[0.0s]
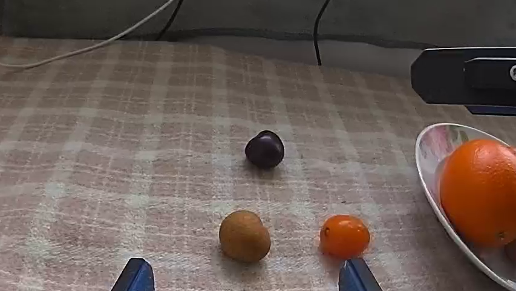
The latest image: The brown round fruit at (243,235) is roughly 2.6 cm across.
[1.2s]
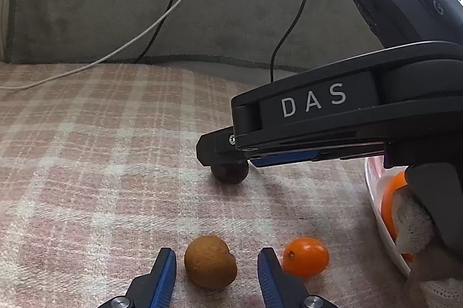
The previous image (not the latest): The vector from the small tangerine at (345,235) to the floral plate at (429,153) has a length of 11.1 cm.
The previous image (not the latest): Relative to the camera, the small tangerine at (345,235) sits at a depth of 19.1 cm.
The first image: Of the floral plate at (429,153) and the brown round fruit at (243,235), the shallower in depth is the brown round fruit.
